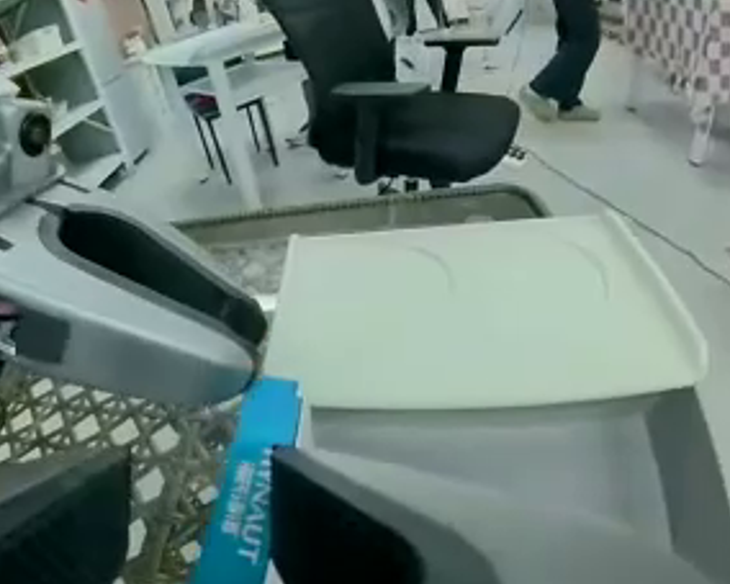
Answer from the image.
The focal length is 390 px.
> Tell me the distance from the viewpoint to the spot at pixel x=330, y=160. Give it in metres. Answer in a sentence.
The spot at pixel x=330, y=160 appears at a camera distance of 1.177 metres.
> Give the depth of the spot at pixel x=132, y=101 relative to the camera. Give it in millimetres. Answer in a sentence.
The spot at pixel x=132, y=101 sits 2414 millimetres from the camera.
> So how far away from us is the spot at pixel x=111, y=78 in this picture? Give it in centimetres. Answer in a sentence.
Relative to the camera, the spot at pixel x=111, y=78 sits at a depth of 210.4 centimetres.
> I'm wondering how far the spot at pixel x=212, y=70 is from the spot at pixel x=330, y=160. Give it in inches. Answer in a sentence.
The segment joining the spot at pixel x=330, y=160 and the spot at pixel x=212, y=70 has a length of 25.4 inches.
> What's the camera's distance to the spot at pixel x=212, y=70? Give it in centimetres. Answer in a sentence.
Along the camera's viewing axis, the spot at pixel x=212, y=70 is 127.2 centimetres out.
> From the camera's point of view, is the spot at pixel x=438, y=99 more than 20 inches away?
yep
